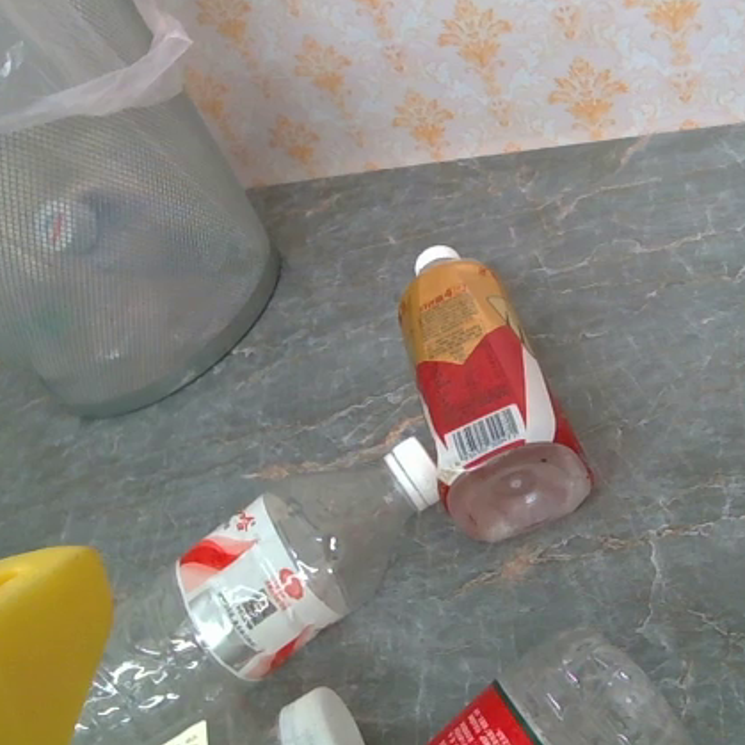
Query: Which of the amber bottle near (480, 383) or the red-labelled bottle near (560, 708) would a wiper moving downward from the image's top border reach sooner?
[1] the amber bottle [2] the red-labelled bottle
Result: 1
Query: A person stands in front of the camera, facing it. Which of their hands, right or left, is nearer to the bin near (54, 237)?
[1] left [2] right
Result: 2
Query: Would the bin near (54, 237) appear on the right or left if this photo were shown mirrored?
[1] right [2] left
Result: 1
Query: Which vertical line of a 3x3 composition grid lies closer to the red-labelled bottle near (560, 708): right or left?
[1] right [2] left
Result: 1
